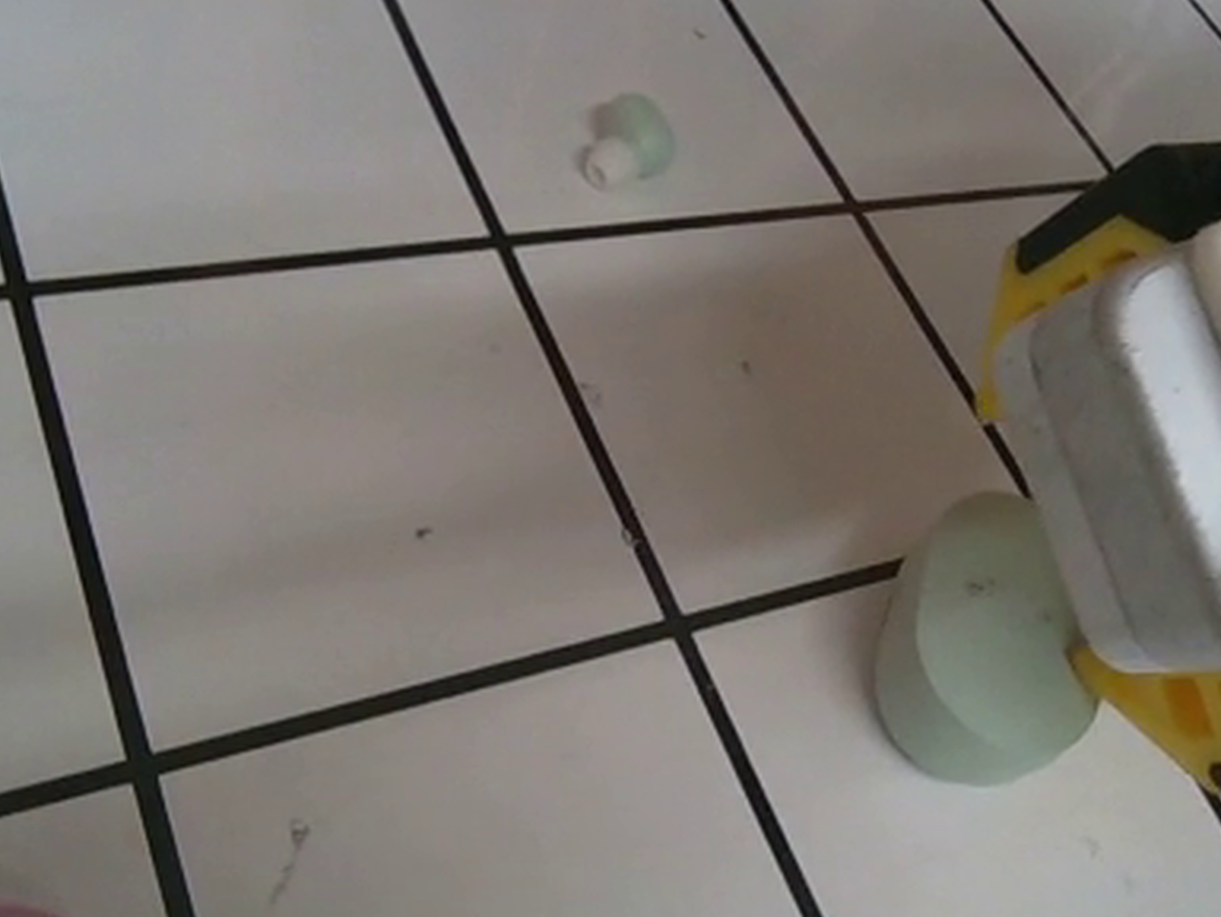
From the viewpoint of this photo, the mint bud is 0.30 metres away.
